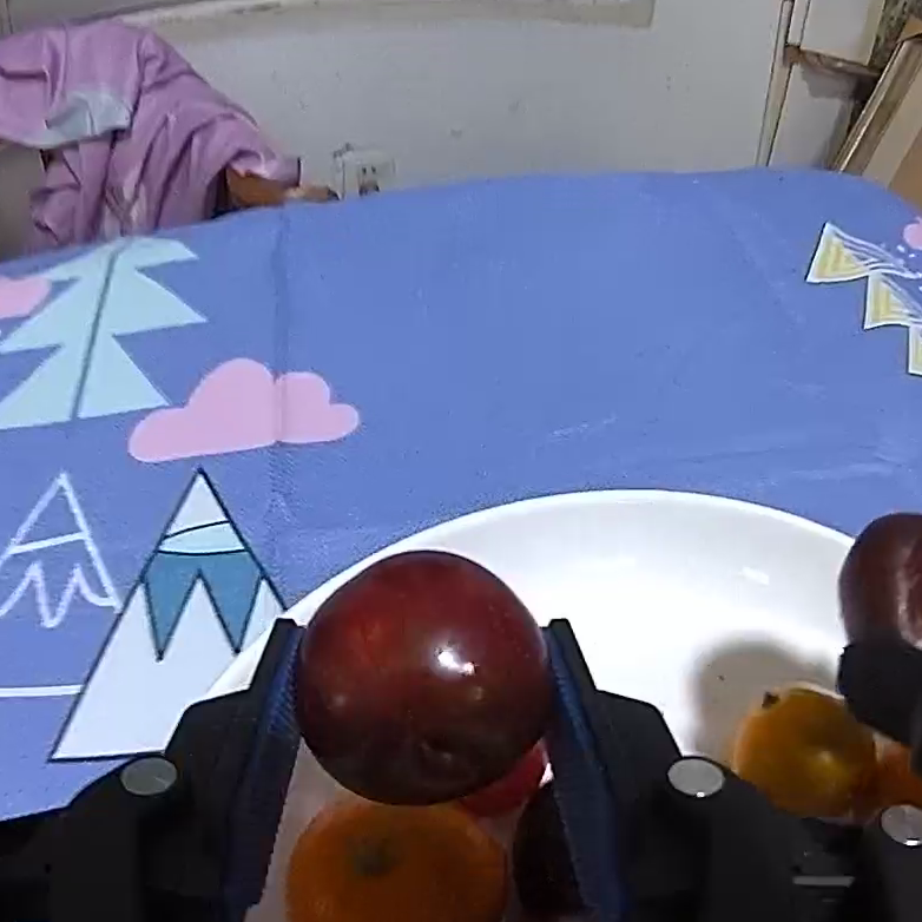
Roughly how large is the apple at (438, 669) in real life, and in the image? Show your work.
Physical size ≈ 3.9 cm
Edges: (312, 754), (528, 611)
Size in pixels = √((528 - 312)² + (754 - 611)²) = 259 px
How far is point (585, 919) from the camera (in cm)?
11.9
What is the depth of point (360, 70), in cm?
104.7
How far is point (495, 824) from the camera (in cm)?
15.2
